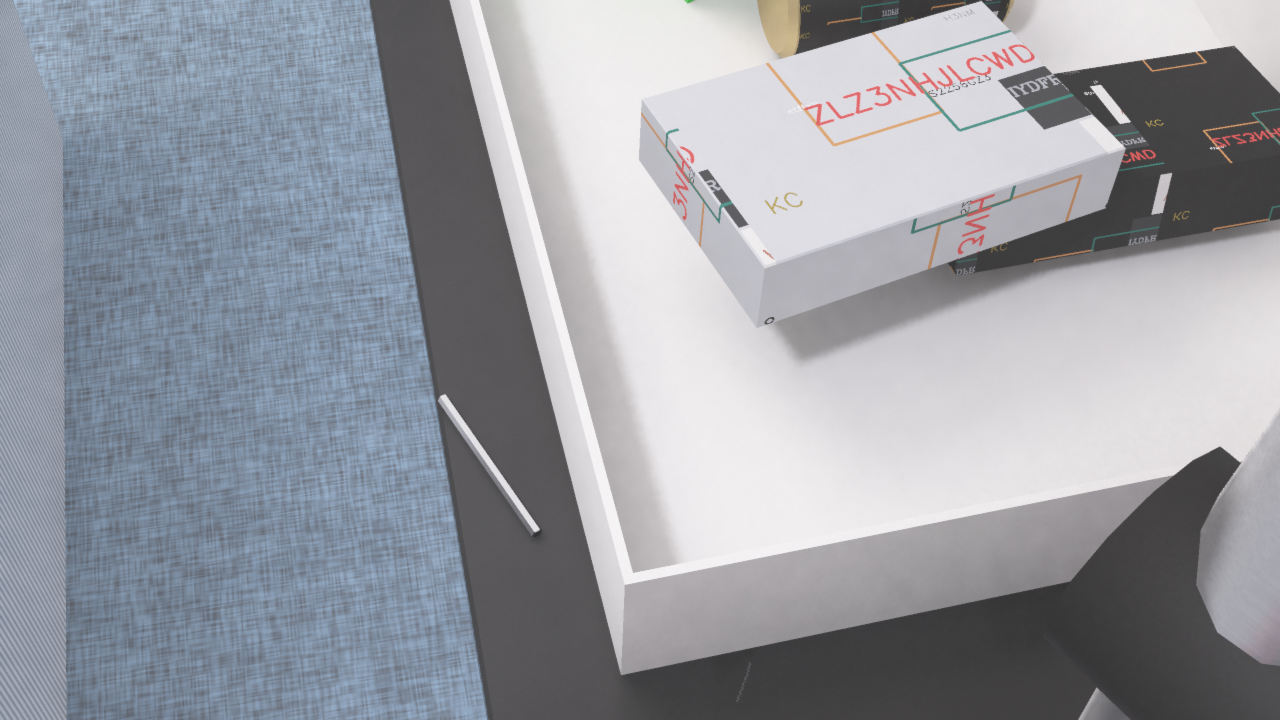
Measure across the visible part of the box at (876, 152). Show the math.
True span ≈ 18.3 cm
Opposite edges: (681, 220), (1065, 87)
Apparent span = √((1065 − 681)² + (220 − 87)²) = 406 px
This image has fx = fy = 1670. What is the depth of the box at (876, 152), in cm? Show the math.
Depth = focal length × true span ÷ apparent span = 1670 × 18.3 ÷ 406 = 75.3 cm
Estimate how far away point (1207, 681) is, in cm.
43.9
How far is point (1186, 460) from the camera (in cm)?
73.4
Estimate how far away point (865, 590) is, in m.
0.660
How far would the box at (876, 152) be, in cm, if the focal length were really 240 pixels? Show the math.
Depth = focal length × true span ÷ apparent span = 240 × 18.3 ÷ 406 = 10.8 cm
